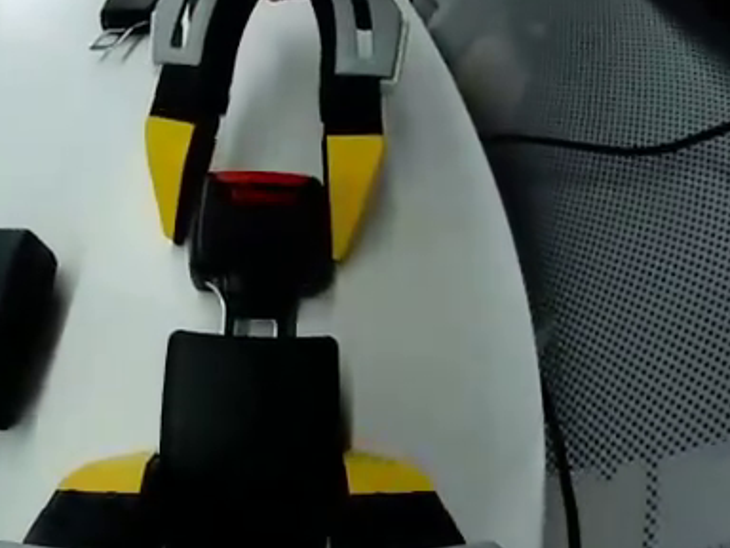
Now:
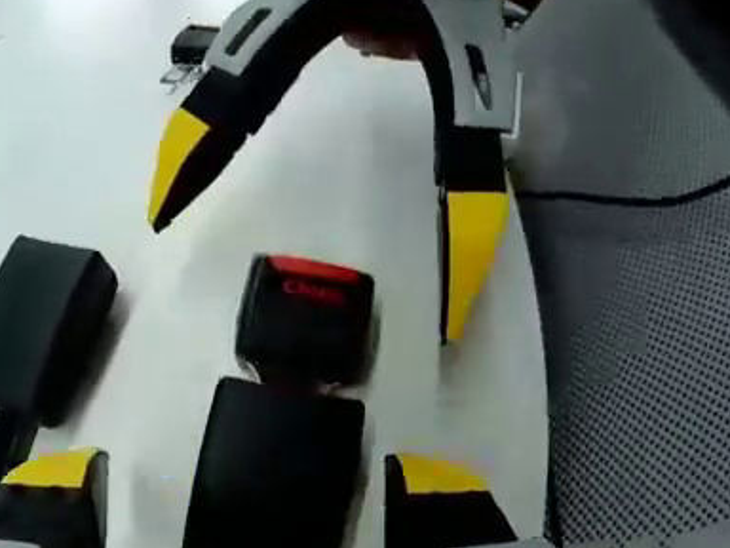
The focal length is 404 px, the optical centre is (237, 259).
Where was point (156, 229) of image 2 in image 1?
moved
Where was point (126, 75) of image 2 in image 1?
[55, 48]
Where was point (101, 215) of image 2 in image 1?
[36, 194]
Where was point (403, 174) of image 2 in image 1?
hidden
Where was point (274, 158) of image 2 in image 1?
hidden
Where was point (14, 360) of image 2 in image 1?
out of view
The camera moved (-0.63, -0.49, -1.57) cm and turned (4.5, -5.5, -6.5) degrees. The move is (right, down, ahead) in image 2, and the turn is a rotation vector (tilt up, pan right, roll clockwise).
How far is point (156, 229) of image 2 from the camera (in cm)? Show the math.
Same point in image 1: it moved, so can't triangulate
Depth by eye ≈ 17.1 cm
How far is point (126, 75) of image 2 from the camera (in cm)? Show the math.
Same point in image 1: (55, 48)
Lens distortion: too large to triangulate
Depth by eye ≈ 31.5 cm
